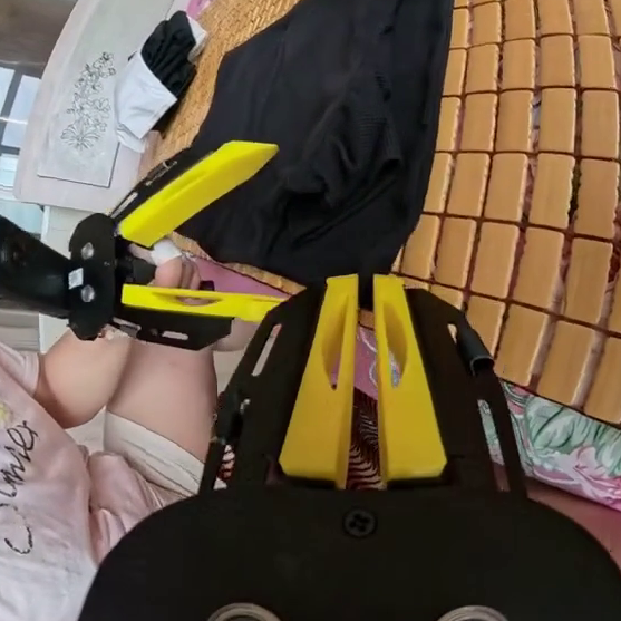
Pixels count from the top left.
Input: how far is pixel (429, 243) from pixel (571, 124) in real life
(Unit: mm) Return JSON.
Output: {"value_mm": 111}
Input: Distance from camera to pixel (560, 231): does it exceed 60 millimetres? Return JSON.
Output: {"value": true}
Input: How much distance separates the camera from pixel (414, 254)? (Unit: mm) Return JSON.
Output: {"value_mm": 190}
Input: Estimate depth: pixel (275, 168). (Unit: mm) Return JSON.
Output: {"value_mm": 290}
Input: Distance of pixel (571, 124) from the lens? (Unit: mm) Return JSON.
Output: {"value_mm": 107}
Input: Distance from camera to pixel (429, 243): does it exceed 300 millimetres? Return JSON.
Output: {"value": false}
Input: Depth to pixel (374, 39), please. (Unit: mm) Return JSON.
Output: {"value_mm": 186}
